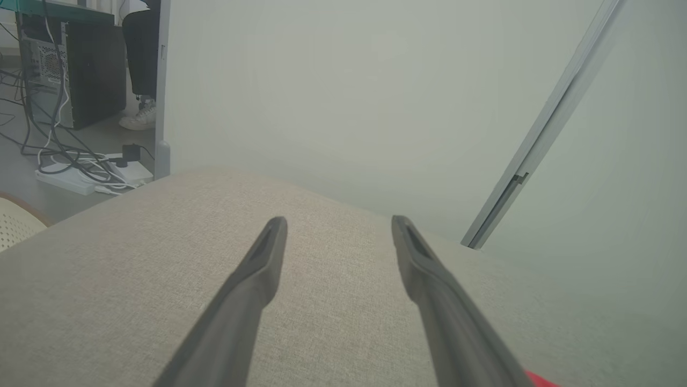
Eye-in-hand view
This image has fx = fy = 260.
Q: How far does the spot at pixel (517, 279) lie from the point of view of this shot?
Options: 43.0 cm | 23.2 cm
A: 43.0 cm
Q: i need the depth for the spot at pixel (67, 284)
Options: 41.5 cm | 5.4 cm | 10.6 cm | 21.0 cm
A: 21.0 cm
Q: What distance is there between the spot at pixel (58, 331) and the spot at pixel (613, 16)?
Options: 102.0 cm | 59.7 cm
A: 102.0 cm
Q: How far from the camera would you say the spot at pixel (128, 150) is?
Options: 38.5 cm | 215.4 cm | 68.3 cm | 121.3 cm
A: 121.3 cm
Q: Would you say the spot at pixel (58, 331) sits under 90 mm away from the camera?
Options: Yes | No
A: No
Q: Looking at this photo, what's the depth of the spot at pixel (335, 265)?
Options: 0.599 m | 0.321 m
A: 0.321 m
